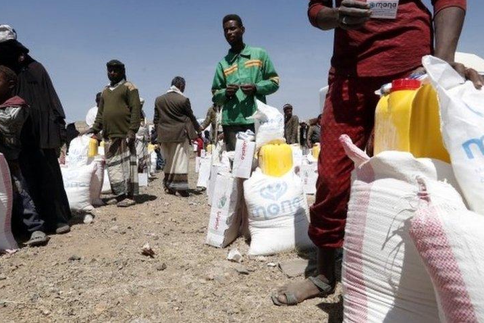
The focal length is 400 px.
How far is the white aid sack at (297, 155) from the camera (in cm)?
360.5
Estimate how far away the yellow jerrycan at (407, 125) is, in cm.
120.1
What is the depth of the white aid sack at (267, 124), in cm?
298.8
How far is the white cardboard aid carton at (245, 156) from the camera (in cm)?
290.4
